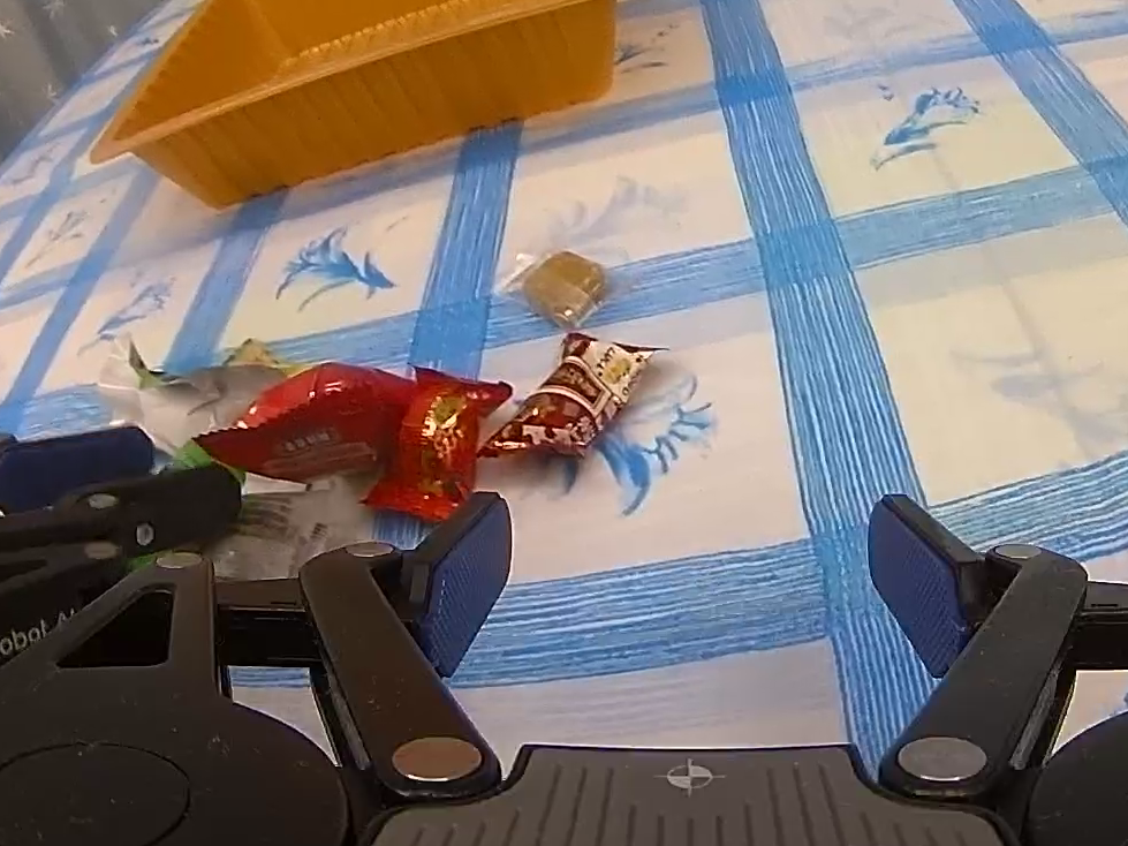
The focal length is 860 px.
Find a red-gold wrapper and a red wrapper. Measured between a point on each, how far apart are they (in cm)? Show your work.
Red-gold wrapper: pixel (584, 393), depth ~ 22.1 cm
Red wrapper: pixel (437, 445), depth ~ 21.3 cm
Difference in the image plane ~ 4.0 cm
Depth difference = 22.1 - 21.3 = 0.8 cm
Straight-line distance = sqrt(difference in the image plane**2 + depth difference**2) = sqrt(4.0**2 + 0.8**2) = 4.1 cm
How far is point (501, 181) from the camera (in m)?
0.334
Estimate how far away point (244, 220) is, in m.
0.364
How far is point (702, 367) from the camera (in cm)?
23.9
